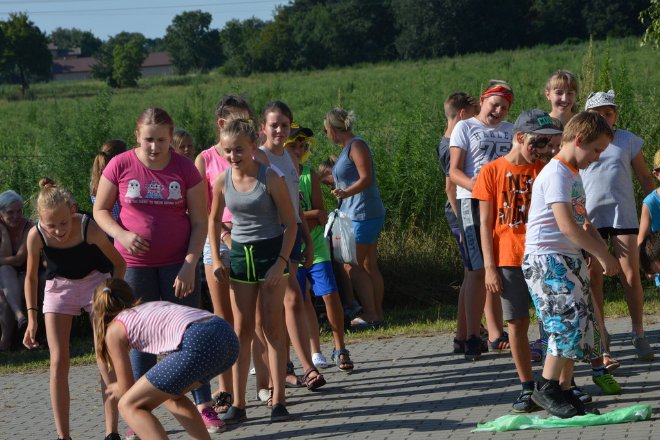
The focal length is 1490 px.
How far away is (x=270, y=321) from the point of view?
9.70 m

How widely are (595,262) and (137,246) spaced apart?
11.5 ft

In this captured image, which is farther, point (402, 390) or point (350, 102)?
point (350, 102)

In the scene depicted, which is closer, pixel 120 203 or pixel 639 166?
pixel 120 203

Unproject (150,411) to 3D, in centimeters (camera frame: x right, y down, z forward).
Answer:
(-93, 99, 773)

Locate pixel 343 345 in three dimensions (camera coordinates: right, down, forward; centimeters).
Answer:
(11, 104, 1234)

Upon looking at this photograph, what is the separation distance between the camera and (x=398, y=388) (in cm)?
1103

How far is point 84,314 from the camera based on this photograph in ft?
56.8

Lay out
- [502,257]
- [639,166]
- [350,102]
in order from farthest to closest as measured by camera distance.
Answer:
[350,102] > [639,166] > [502,257]

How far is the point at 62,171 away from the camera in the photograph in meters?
21.4

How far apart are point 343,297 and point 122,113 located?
4117cm

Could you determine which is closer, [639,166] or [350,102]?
[639,166]

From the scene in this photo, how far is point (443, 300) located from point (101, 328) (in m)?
10.8

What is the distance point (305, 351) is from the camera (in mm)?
10922

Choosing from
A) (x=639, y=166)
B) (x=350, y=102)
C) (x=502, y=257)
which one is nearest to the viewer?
(x=502, y=257)

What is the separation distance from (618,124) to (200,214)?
34.3 feet

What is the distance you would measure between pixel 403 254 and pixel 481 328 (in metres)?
5.39

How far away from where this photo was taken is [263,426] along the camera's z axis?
9.62m

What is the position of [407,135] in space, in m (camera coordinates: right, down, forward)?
(1.08, -1.18, 20.83)

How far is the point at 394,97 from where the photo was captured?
69375 mm

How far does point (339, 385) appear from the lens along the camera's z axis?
11.4 metres

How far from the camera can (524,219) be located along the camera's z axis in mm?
9367

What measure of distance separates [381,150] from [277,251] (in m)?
11.1
